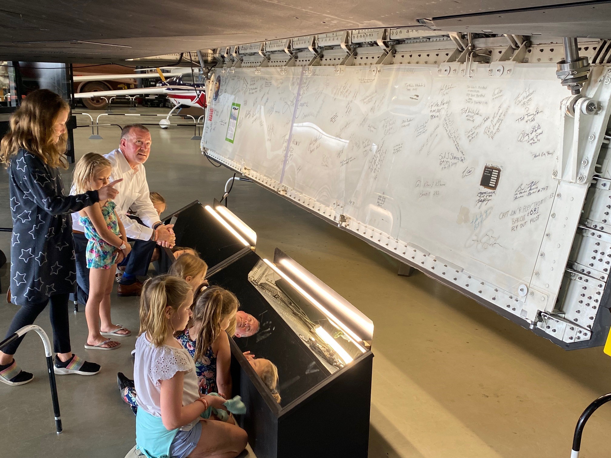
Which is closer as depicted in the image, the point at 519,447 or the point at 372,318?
the point at 519,447

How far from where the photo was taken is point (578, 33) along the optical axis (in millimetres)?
1871

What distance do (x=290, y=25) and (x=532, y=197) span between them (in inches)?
75.5

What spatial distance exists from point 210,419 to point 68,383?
1.36m

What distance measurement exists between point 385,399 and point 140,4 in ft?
9.39

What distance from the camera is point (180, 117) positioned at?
80.4 feet

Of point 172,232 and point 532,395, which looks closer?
point 532,395

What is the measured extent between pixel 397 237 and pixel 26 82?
11480 mm

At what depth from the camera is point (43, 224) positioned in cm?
297

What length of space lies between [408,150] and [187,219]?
2.51 metres

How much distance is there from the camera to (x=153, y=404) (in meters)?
2.27

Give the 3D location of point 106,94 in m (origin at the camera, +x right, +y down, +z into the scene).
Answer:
(-9.01, -6.11, 21.53)

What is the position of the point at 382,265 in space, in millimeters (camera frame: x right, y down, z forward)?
(983, 473, 6094)

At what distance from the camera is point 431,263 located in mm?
3727

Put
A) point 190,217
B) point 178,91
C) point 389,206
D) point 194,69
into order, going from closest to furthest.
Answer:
point 389,206, point 190,217, point 194,69, point 178,91

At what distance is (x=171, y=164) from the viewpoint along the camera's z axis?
1223 centimetres

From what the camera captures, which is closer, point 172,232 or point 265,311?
point 265,311

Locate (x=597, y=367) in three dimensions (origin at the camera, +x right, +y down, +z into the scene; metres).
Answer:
(2.41, 1.14, 3.91)

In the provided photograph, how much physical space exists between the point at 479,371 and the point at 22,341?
365 cm

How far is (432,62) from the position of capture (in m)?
3.97

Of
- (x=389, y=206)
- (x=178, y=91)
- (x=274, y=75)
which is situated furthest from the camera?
(x=178, y=91)

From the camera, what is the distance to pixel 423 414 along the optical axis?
10.5 ft

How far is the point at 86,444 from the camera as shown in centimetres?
273
